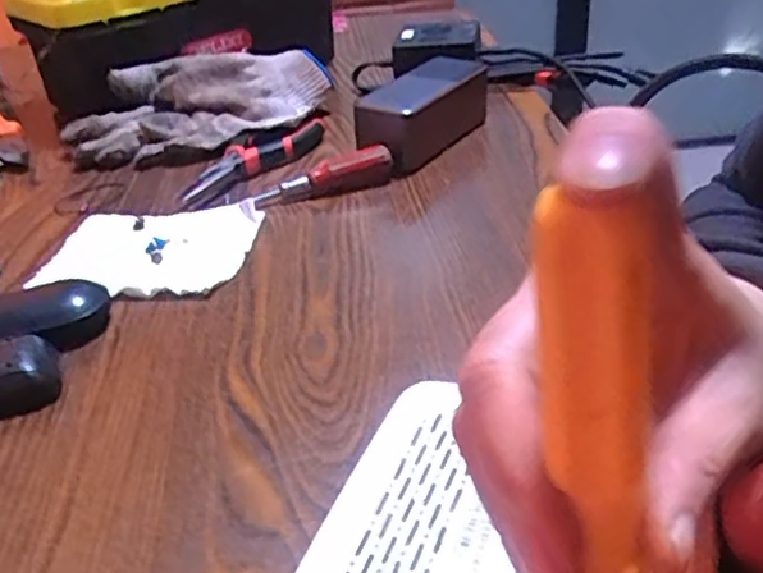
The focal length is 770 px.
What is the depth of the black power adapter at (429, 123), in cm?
61.4
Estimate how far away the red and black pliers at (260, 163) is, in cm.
59.8
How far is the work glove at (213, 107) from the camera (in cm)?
66.5
